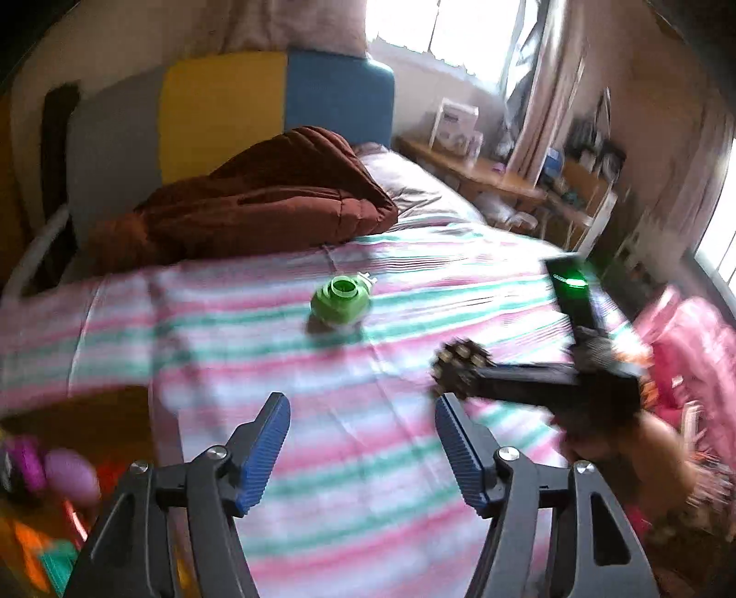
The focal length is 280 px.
What gripper opening do I need for the green cup-like toy in inches? Answer in a sentence.
I'd estimate 2.5 in.
depth from camera for the brown quilt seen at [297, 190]
Give it in inches. Answer in a sentence.
The brown quilt sits about 15.1 in away.
